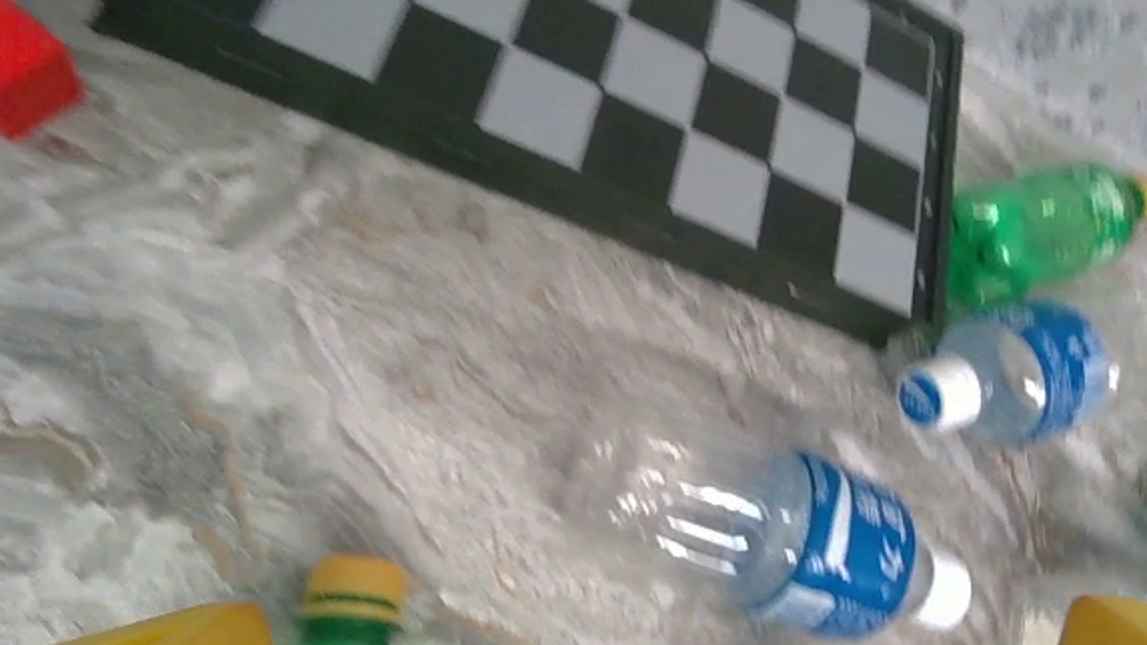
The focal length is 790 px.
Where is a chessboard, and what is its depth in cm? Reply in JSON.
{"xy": [603, 43], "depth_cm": 32.2}
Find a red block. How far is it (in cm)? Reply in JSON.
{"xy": [37, 73], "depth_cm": 24.9}
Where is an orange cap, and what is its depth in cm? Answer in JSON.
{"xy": [349, 587], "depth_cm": 24.0}
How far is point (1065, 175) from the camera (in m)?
0.397
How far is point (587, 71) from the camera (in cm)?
31.6
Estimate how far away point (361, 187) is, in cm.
30.7
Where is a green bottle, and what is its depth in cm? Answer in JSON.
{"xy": [1033, 229], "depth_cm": 37.7}
